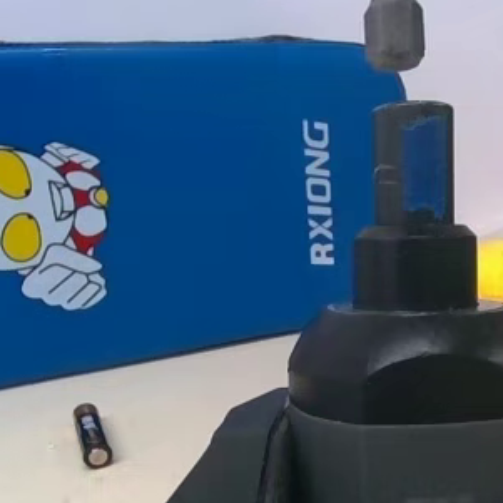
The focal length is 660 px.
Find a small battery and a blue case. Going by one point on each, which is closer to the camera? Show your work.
Small battery: at (91, 436), depth ≈ 33.1 cm
Blue case: at (71, 211), depth ≈ 38.5 cm
Comparison: 33.1 < 38.5
Closer: small battery
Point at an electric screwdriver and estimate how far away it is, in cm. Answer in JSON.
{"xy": [415, 493], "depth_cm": 7.8}
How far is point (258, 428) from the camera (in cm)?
8.3
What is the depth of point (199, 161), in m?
0.408
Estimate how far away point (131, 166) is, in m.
0.392
